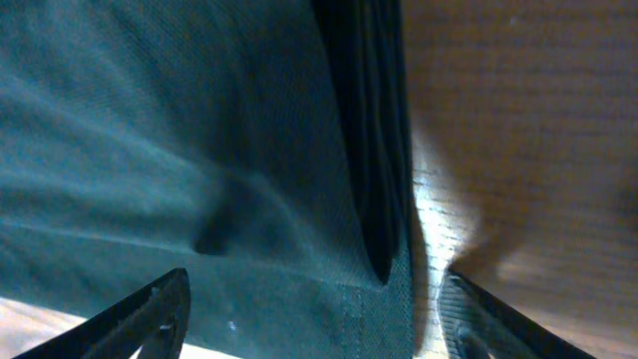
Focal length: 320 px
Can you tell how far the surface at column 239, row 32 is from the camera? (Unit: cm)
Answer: About 7.8 centimetres.
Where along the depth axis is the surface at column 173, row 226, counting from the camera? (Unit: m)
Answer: About 0.119 metres.
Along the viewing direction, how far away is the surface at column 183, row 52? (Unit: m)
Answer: About 0.085 metres.
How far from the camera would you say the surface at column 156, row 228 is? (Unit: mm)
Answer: About 123 millimetres.
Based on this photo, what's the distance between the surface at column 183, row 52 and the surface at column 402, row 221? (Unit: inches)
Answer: About 2.9 inches.
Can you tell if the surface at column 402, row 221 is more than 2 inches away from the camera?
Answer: Yes.
